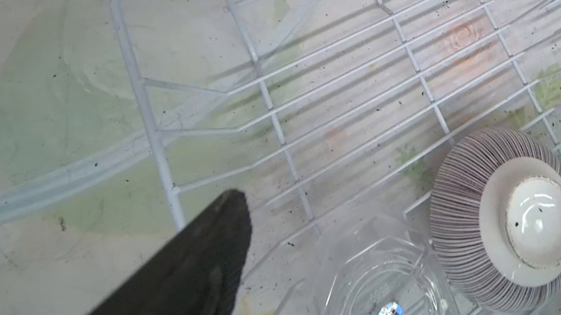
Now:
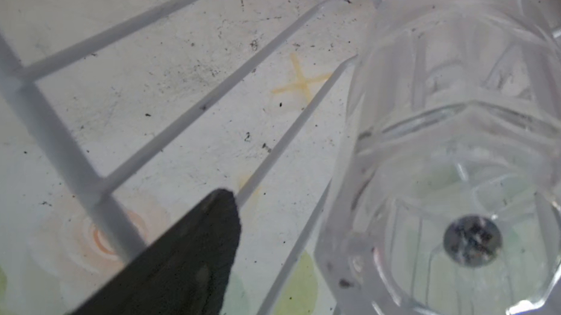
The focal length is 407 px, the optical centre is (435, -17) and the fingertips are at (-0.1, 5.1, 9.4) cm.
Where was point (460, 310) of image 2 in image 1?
out of view
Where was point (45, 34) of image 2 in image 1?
[22, 312]
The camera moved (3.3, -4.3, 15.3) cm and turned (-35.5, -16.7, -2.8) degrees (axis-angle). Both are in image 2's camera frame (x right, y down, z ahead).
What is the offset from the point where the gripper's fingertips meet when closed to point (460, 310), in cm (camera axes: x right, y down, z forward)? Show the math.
In image 1: out of view, so can't triangulate
Depth by eye ≈ 9.0 cm
Right of the camera ≈ 0.6 cm
Down from the camera ≈ 6.8 cm
From the fingertips = (right, down, depth) − fingertips = (0.6, 6.8, 9.0) − (-0.1, 5.1, 9.4) = (0.7, 1.7, -0.4) cm
Between the fingers? maybe
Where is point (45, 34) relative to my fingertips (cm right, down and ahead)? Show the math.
In image 1: (22, 312)
Lens distortion: small
Corrected for the turn = (22, 312) rotated by (35.5, 16.7, 2.8) degrees = (257, -28)
Disparity in x = 257 − 45 = 212 px
Pixels from centre = 257 − 435 = -178 px
Depth = (focal length × move right − pixels from centre × move ahead) / disparity = (407 × 3.3 − (-178) × 15.3) / 212 = (1343.1 − (-2723.4)) / 212 = 4066.5 / 212 = 19.2 cm
Right of the camera = (x − centre x) × depth / focal length = (45 − 435) × 19.2 / 407 = -18.4 cm
Down from the camera = (y − centre y) × depth / focal length = (34 − (-17)) × 19.2 / 407 = 2.4 cm
From the fingertips = (right, down, depth) − fingertips = (-18.4, 2.4, 19.2) − (-0.1, 5.1, 9.4) = (-18.3, -2.7, 9.8) cm
Between the fingers? no
